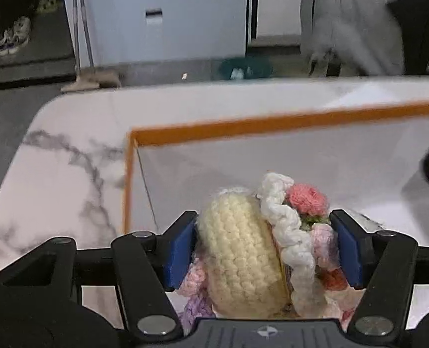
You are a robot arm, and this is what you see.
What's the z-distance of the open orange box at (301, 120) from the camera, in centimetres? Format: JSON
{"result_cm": 25.4}
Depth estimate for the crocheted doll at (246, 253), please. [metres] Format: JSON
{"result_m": 0.124}
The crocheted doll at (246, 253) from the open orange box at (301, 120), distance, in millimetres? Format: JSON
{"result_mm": 154}
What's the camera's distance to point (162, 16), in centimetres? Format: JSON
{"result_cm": 168.5}
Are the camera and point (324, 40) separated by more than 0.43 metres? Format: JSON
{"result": true}
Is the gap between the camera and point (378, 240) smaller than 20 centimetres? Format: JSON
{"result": true}
